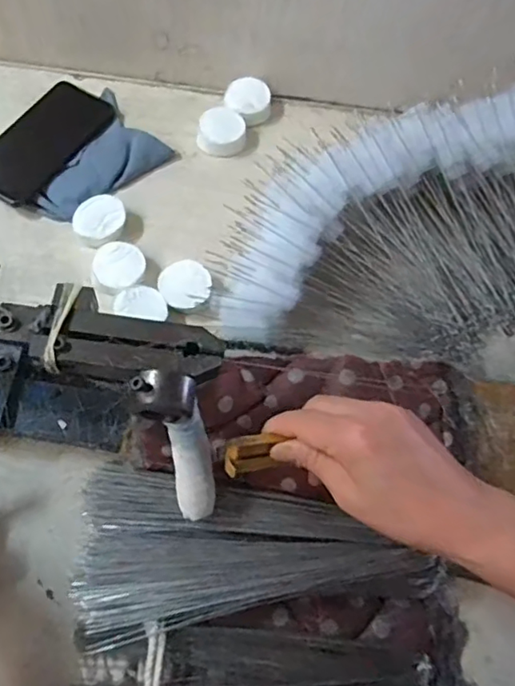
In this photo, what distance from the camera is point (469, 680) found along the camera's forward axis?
46.9 centimetres

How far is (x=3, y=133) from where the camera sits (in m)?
0.546

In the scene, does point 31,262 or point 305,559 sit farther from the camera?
point 31,262

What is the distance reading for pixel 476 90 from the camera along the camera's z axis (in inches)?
23.17

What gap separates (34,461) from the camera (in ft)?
1.509

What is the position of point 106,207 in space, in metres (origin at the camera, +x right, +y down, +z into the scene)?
(-0.146, -0.131, 0.523)

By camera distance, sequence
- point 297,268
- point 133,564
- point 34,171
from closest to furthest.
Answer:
point 133,564 < point 297,268 < point 34,171

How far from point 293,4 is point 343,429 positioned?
421 millimetres

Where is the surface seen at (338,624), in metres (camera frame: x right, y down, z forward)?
(0.055, 0.205, 0.453)

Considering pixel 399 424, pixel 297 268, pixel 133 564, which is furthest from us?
pixel 297 268

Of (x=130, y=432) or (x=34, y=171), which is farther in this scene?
(x=34, y=171)

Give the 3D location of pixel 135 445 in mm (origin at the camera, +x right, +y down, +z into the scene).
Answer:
(-95, 77, 429)

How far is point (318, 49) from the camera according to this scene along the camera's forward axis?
581 millimetres

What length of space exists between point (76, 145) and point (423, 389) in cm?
40.5

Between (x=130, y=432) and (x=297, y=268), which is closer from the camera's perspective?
(x=130, y=432)

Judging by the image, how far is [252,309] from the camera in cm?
48.2

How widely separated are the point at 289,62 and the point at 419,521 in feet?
1.579

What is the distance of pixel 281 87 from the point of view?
62.6 centimetres

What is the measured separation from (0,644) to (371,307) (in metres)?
0.406

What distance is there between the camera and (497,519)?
326 mm

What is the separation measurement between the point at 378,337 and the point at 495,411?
107mm

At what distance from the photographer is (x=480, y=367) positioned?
556 millimetres

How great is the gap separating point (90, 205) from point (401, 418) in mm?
344
